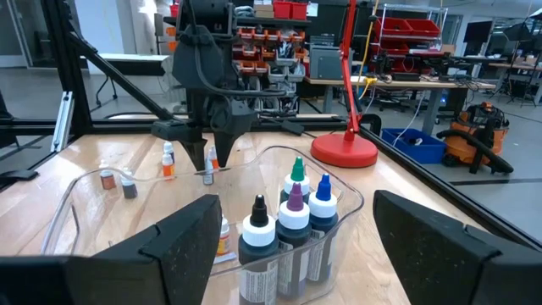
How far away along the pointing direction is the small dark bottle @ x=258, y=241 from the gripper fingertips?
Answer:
8.8 cm
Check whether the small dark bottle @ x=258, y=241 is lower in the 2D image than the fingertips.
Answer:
yes
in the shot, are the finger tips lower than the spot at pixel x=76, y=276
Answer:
no
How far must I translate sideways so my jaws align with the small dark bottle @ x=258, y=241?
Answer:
2.2 cm left
